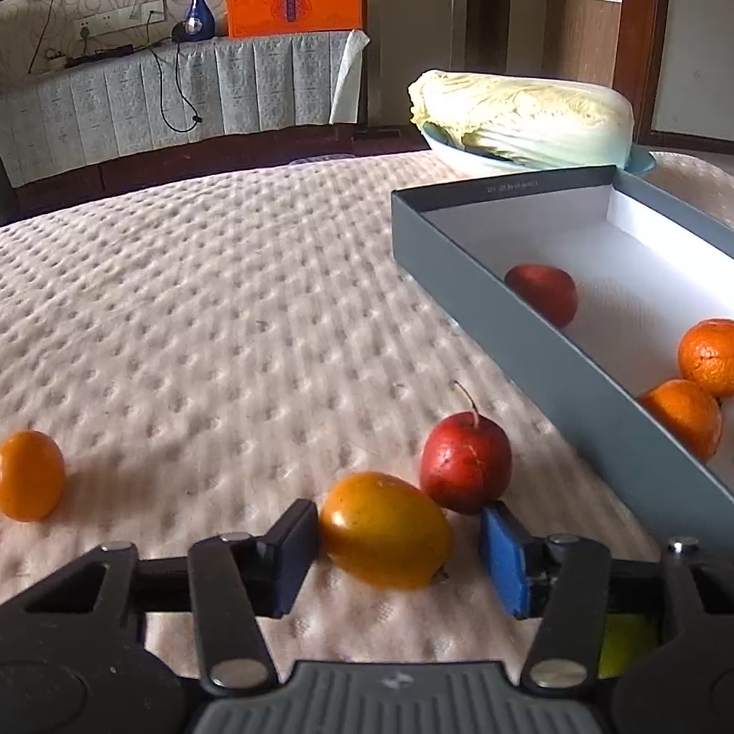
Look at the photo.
Q1. What distance separates the orange-yellow oval fruit near [383, 528] from the orange near [720, 356]?
(A) 3.2 cm (B) 7.1 cm (C) 15.6 cm
A1. C

Q2. I'd like to know the width of the orange-yellow oval fruit near [383, 528].
(A) 3.8 cm (B) 7.5 cm
A2. A

Q3. Which is farther out, the beige bedspread near [218, 346] or the orange-yellow oval fruit near [383, 528]?
(A) the beige bedspread (B) the orange-yellow oval fruit
A3. A

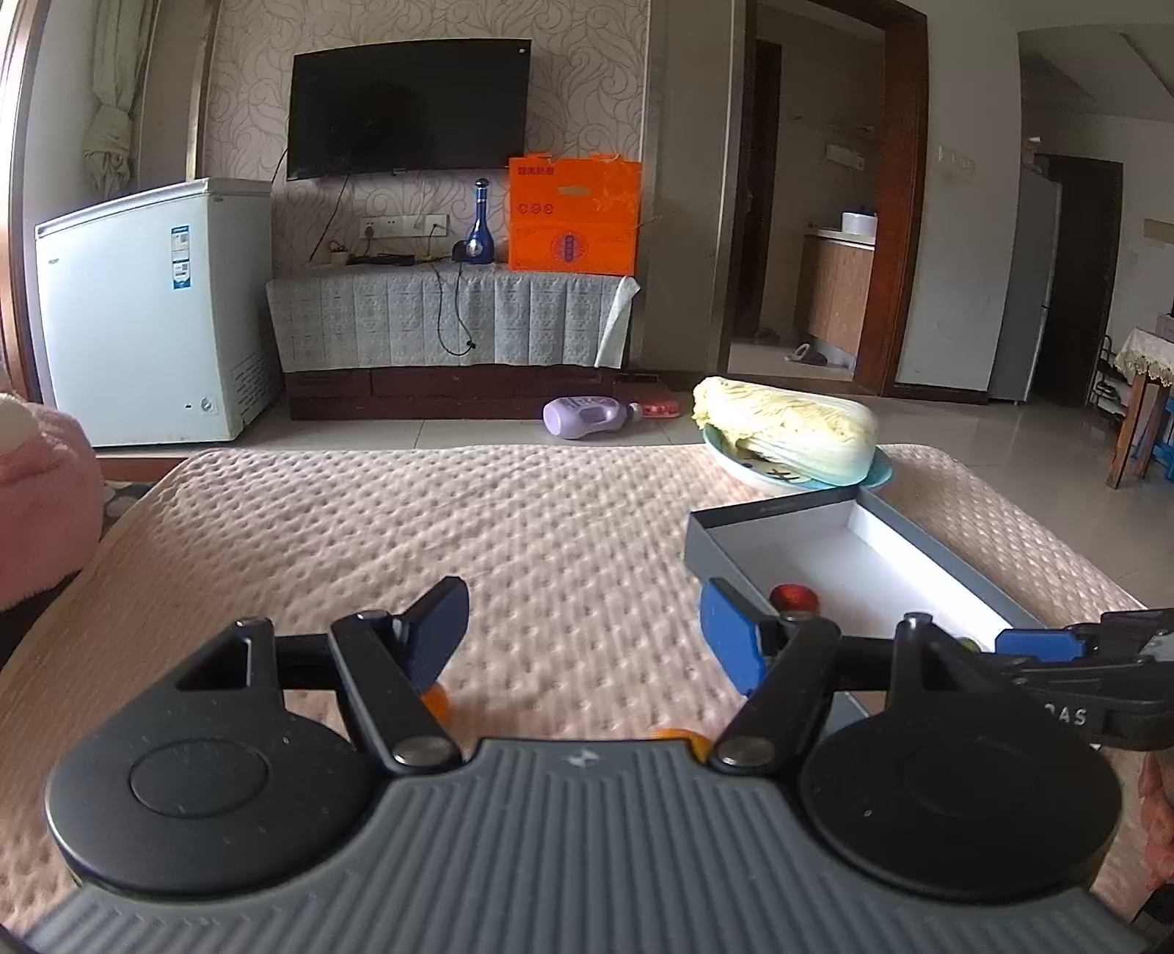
Q4. What distance separates the cabbage near [825, 439] from the red fruit near [789, 594]?
(A) 22.5 cm (B) 13.7 cm
A4. A

Q5. I'd like to know the width of the cabbage near [825, 439].
(A) 7.3 cm (B) 5.0 cm
A5. A

Q6. Which is farther out, the red fruit near [789, 594] or the blue plate near [772, 481]?
(A) the blue plate (B) the red fruit
A6. A

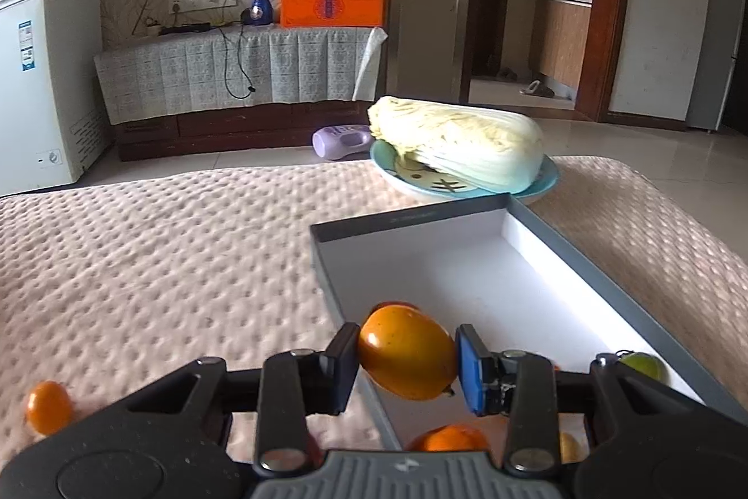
Q7. What distance separates the small orange fruit near [445, 438] from the cabbage near [493, 149]?
(A) 96.4 cm (B) 29.7 cm (C) 16.5 cm (D) 53.5 cm
A7. B

Q8. Which is farther out, the small orange fruit near [445, 438] or the cabbage near [493, 149]?
(A) the small orange fruit (B) the cabbage
A8. B

